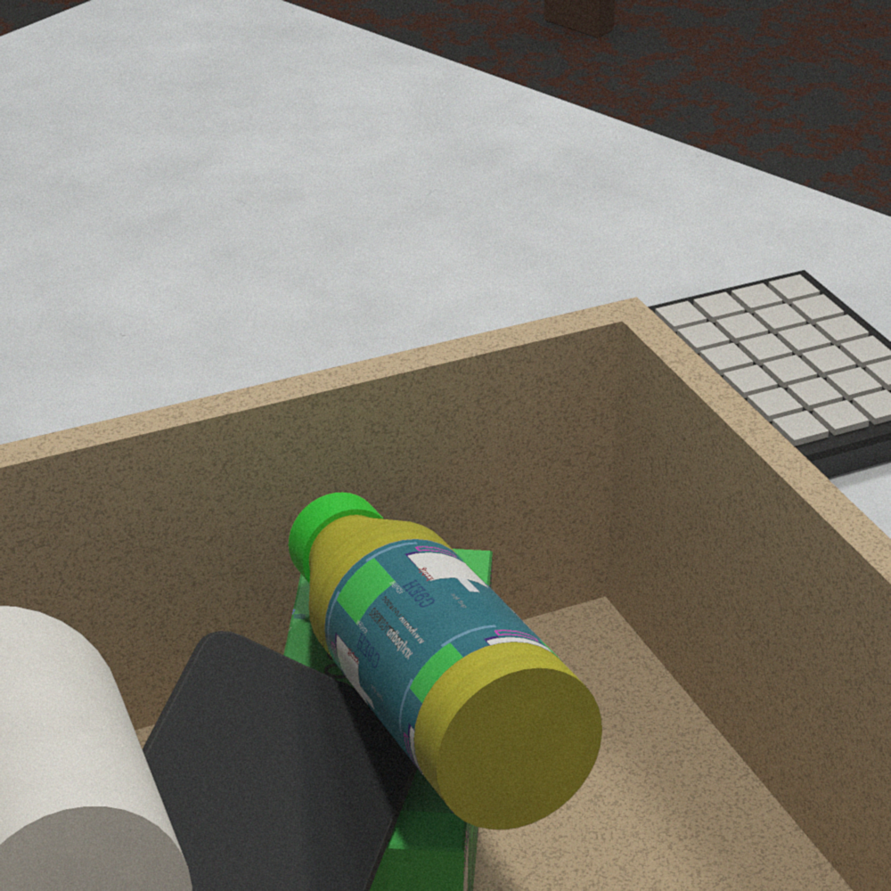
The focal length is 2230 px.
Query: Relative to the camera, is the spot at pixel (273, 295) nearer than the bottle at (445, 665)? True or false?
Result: False.
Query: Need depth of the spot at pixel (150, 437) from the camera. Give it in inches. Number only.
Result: 27.2
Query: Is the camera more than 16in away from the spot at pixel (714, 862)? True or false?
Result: True.
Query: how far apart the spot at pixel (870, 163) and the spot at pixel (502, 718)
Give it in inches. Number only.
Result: 108.1
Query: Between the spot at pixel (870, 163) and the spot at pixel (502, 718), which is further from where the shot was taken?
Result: spot at pixel (870, 163)
